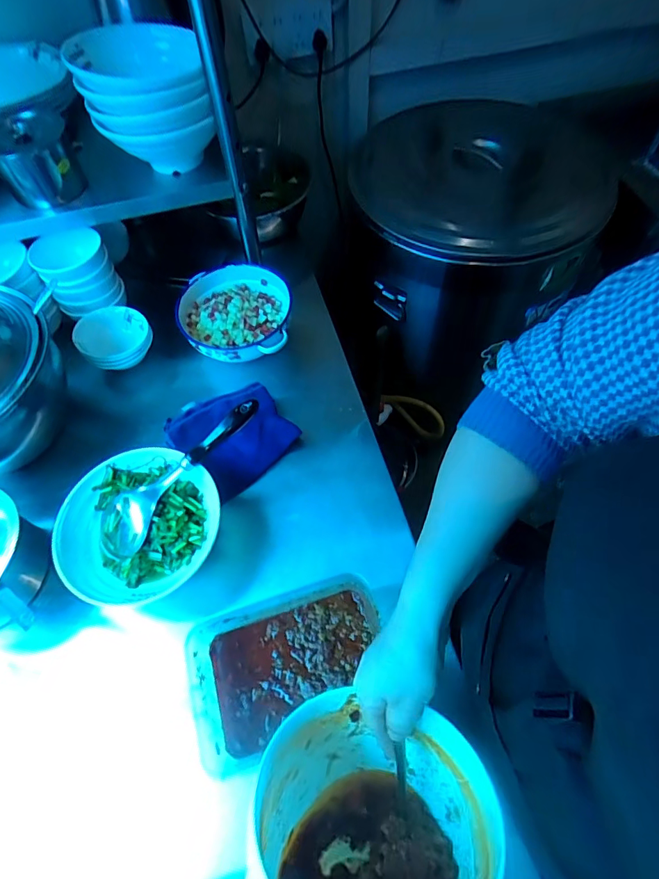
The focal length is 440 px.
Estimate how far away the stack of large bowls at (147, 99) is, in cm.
63.9
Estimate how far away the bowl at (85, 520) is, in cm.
56.5
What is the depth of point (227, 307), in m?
0.716
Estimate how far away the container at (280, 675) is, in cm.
49.4
